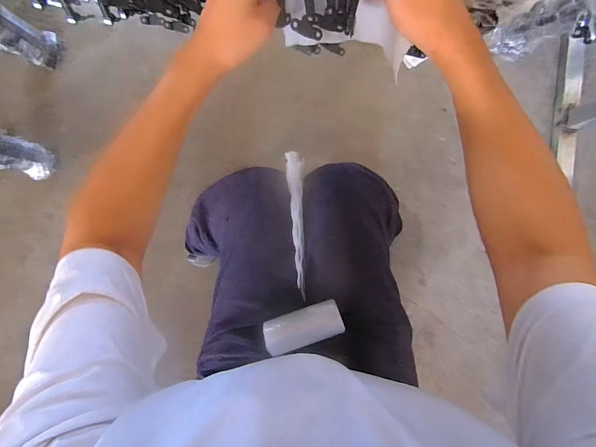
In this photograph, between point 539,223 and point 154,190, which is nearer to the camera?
point 539,223

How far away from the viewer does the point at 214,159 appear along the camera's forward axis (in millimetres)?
860

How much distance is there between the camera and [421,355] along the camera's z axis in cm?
77.7

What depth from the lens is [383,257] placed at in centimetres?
41.6

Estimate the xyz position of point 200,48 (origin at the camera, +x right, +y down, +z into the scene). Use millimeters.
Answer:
(-84, -150, 255)

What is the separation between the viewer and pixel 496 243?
27.5cm

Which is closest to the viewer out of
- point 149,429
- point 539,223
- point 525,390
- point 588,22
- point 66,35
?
point 149,429

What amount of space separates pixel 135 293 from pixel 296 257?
0.641 feet

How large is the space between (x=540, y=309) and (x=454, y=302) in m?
0.647

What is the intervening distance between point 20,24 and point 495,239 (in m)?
1.060

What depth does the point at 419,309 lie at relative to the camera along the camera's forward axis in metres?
0.785

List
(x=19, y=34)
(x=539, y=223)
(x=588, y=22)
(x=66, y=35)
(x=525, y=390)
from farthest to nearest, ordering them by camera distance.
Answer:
1. (x=66, y=35)
2. (x=19, y=34)
3. (x=588, y=22)
4. (x=539, y=223)
5. (x=525, y=390)

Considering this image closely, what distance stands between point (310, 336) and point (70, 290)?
0.261m

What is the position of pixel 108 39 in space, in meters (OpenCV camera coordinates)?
(-0.523, -0.506, 0.819)

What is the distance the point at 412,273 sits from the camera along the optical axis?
0.784m

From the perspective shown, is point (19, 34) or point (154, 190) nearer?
point (154, 190)

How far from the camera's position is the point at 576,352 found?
0.192 metres

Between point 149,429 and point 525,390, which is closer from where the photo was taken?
point 149,429

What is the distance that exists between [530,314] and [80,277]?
13.49 inches

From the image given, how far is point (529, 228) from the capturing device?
0.246m

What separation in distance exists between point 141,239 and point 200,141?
616 mm

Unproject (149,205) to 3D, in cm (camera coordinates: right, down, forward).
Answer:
(-14.7, -1.8, 29.3)

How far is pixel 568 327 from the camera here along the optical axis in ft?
0.655
